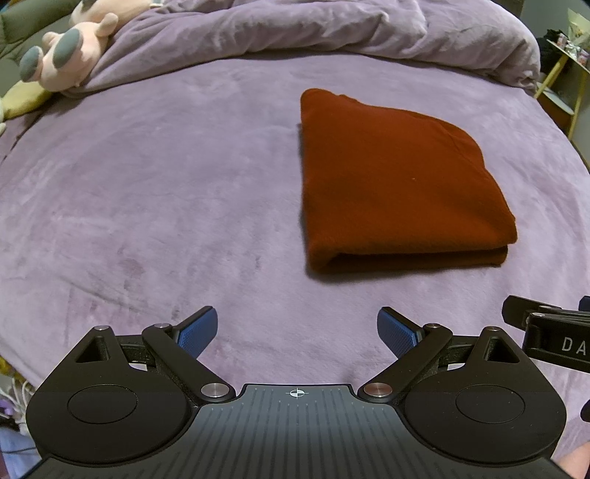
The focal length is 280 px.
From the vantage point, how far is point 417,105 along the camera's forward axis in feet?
1.326

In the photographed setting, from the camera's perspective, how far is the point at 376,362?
197mm

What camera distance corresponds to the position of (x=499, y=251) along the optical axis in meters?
0.233

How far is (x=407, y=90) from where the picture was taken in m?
0.434

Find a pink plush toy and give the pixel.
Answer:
[70, 55]

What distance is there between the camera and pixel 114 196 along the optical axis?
306 mm

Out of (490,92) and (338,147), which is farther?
(490,92)

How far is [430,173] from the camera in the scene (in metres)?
0.248

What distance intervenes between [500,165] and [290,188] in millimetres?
330

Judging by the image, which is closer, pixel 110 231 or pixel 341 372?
pixel 341 372

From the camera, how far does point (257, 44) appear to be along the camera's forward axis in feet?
1.682

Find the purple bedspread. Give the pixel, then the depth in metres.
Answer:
(147, 206), 0.295 metres

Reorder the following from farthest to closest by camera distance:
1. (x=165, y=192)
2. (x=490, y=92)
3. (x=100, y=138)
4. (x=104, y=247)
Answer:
(x=490, y=92)
(x=100, y=138)
(x=165, y=192)
(x=104, y=247)

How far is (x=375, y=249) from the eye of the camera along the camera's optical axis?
0.722 ft

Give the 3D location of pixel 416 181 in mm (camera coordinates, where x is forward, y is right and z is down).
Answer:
(242, 116, -59)

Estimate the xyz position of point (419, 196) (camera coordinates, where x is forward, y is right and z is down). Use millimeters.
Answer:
(235, 114, -43)

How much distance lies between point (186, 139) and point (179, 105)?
4.83 inches

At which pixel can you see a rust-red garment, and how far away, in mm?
[398, 184], 240 mm

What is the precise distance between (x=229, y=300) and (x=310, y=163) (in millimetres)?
153

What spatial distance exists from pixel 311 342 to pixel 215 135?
12.20 inches
